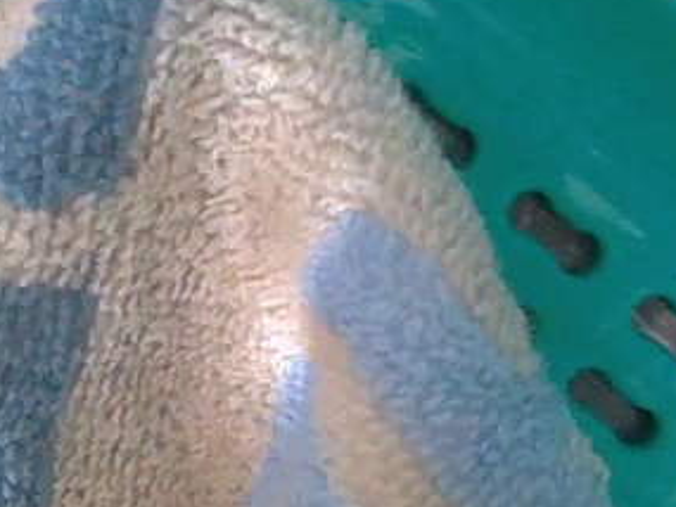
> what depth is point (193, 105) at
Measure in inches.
roughly 3.4 inches
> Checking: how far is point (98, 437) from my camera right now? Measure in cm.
roughly 9.4 centimeters
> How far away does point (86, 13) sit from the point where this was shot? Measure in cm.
roughly 8.7 centimeters
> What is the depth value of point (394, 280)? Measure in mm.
roughly 79 millimeters
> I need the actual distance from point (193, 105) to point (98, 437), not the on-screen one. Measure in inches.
roughly 1.4 inches
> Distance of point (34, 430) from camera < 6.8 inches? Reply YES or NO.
YES
